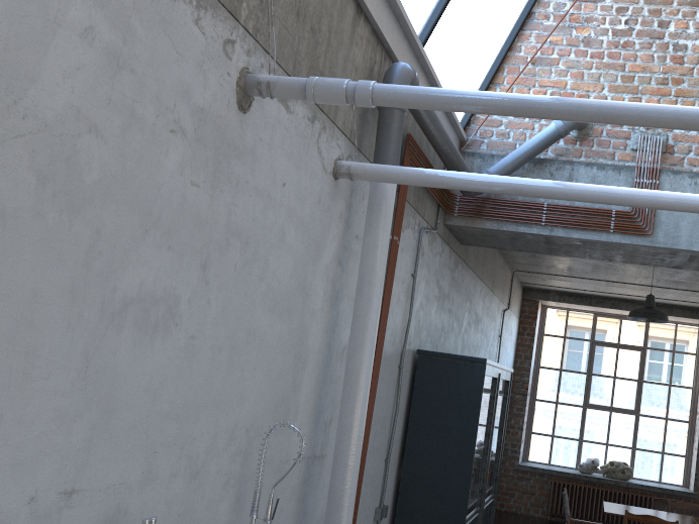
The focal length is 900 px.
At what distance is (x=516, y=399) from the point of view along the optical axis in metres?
15.5

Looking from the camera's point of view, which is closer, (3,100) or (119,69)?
(3,100)

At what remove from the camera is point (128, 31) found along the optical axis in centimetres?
271

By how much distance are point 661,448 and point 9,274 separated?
49.2ft

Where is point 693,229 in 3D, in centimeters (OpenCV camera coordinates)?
(284, -27, 722)

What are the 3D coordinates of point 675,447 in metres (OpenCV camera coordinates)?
(5.74, 3.28, 15.44)

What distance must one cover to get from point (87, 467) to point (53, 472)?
177 millimetres

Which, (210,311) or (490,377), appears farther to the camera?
(490,377)

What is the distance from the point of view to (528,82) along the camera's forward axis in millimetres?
7892

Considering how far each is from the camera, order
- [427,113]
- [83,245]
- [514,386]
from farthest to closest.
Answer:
[514,386]
[427,113]
[83,245]

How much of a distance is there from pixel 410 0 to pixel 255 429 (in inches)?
118

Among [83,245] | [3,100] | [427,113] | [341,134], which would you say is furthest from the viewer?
[427,113]

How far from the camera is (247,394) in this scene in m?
3.93

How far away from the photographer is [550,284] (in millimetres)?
14724

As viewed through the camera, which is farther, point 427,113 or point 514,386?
point 514,386

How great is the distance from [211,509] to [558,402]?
43.4 ft

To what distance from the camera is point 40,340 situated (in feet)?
8.13

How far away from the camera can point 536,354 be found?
639 inches

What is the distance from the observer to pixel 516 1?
7.62m

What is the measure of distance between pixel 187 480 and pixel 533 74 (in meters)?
5.57

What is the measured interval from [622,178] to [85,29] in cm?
579

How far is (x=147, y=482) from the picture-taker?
3.15 meters

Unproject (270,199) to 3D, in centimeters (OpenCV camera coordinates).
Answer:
(-34, -27, 391)
